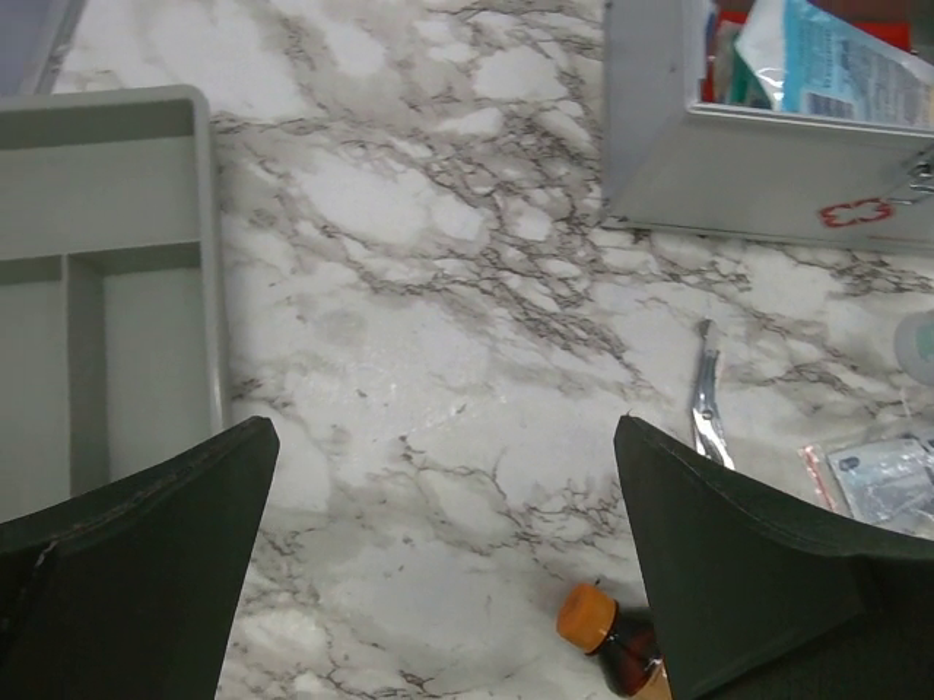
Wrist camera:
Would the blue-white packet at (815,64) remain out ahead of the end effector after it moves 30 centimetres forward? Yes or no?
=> no
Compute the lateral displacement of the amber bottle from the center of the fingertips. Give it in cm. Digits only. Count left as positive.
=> -7
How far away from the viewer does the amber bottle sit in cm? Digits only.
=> 27
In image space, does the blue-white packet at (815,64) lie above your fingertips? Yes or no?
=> yes
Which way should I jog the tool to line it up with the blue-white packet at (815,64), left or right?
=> right
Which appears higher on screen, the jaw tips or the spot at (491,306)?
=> the spot at (491,306)
